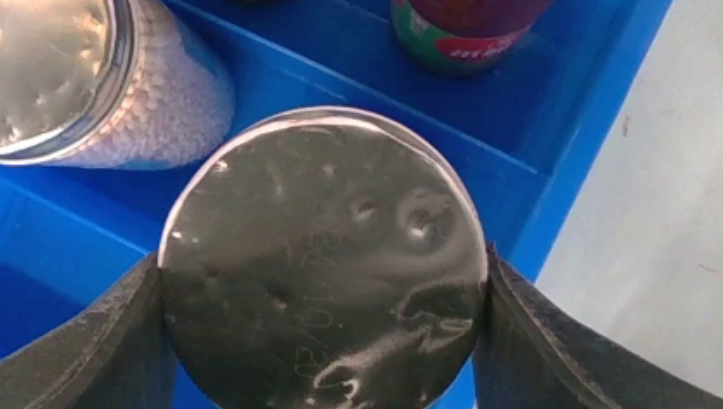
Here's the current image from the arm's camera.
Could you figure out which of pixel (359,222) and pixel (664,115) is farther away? pixel (664,115)
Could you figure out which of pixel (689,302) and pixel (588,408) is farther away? pixel (689,302)
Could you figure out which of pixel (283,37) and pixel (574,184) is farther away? pixel (283,37)
